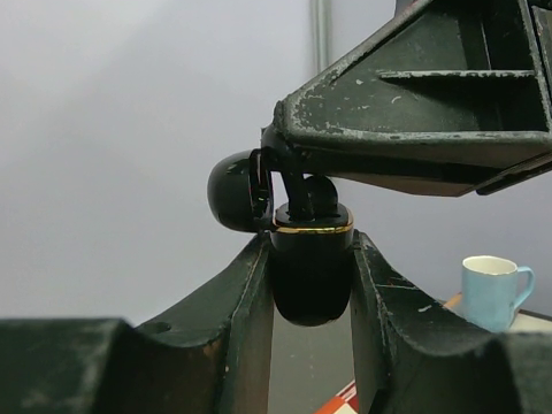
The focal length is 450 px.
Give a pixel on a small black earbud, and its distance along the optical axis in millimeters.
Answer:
[309, 198], 121 millimeters

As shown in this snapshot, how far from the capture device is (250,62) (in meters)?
0.890

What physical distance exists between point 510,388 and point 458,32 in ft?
0.464

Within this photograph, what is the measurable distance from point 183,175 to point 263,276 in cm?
73.5

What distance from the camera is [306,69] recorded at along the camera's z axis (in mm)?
1000

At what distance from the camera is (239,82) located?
0.881 metres

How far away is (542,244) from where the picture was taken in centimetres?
73.8

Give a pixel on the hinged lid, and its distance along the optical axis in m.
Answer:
[237, 190], 0.114 m

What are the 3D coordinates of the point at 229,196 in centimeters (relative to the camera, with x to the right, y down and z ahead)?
(-1.2, -0.3, 11.5)

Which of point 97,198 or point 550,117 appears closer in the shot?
point 550,117

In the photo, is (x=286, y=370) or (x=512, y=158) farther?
(x=286, y=370)

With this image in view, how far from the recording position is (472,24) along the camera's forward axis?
14.7cm

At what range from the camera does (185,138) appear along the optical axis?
818mm

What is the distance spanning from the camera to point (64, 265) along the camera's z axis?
708 mm

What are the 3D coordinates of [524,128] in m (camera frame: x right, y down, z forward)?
(0.077, -0.024, 0.132)

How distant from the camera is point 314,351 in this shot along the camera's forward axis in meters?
0.698

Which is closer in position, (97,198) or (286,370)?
(286,370)

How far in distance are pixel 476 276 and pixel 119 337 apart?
0.712 m

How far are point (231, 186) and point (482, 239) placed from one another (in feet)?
2.654
